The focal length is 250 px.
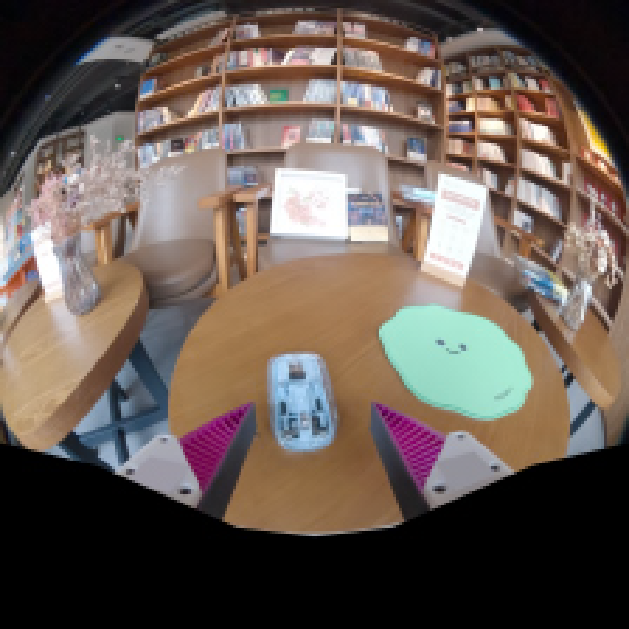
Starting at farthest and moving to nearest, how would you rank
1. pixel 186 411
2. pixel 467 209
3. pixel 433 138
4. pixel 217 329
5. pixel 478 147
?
pixel 478 147 > pixel 433 138 > pixel 467 209 > pixel 217 329 > pixel 186 411

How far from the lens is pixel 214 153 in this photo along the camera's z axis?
85.9 cm

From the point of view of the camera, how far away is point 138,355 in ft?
1.583

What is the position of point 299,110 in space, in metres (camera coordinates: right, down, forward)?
(-0.125, -1.603, 1.437)

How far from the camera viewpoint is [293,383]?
0.762 feet

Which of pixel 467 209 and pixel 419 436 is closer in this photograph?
pixel 419 436

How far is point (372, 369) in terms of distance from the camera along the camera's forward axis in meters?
0.271

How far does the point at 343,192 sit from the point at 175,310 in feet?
3.628

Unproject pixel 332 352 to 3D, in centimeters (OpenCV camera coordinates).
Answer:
(2.1, 4.6, 29.2)

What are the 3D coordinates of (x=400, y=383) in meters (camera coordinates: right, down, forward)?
(0.095, 0.077, 0.255)

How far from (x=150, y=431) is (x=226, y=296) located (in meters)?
0.617

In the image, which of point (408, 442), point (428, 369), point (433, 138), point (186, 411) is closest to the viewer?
point (408, 442)

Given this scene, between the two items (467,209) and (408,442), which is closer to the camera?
(408,442)

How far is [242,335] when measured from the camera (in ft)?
1.014

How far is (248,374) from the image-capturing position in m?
0.257

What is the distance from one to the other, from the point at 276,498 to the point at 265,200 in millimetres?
2067

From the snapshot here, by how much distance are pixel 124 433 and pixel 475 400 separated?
0.931 m

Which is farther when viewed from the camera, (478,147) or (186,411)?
(478,147)

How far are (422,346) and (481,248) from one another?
1.092 meters

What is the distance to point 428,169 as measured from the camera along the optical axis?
913 millimetres

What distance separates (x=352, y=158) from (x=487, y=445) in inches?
43.12

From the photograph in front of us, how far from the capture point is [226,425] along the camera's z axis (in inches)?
4.61

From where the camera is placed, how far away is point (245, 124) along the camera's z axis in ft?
5.041
